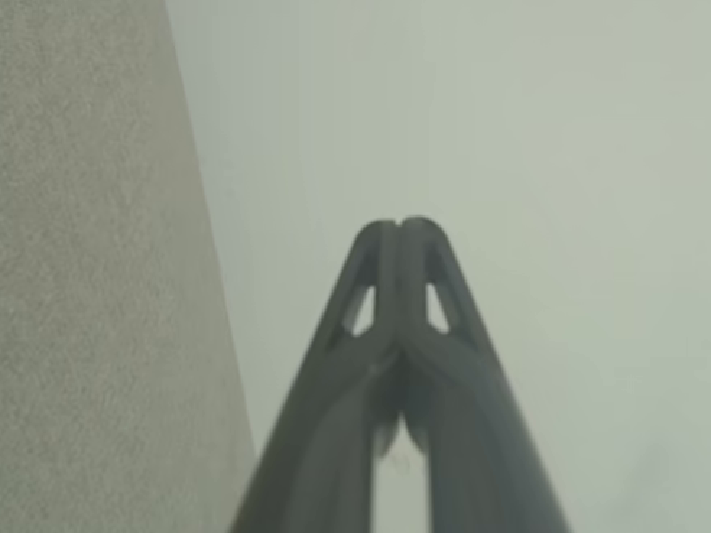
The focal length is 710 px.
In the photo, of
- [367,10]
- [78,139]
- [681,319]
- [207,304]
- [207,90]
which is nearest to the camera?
[78,139]

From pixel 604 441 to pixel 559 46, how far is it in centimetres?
47.8

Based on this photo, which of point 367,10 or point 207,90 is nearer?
point 367,10

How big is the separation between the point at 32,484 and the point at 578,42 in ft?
1.623

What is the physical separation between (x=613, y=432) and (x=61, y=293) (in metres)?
0.693

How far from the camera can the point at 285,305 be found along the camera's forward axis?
0.796 meters

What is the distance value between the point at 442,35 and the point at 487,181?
15.2 cm

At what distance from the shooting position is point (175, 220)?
38.6 centimetres

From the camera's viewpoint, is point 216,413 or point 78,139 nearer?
point 78,139

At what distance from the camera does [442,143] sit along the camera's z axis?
63.9 cm

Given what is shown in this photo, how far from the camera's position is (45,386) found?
0.875ft

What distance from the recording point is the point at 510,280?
73.2 cm

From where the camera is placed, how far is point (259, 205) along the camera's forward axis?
0.712 m

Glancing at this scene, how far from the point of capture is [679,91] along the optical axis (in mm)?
574

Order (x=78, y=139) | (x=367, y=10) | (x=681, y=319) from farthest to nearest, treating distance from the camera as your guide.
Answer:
(x=681, y=319)
(x=367, y=10)
(x=78, y=139)

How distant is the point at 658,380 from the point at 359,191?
385 mm

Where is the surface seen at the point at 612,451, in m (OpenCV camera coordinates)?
(0.298, 0.214, 0.826)

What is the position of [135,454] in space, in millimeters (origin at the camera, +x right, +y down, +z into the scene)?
(-100, 84, 343)

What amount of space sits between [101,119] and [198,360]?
0.174 m

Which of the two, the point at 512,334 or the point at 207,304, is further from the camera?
the point at 512,334

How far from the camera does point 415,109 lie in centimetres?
62.1

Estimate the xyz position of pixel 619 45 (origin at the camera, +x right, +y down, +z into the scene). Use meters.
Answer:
(0.219, -0.185, 0.557)

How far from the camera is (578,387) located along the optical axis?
0.808 m
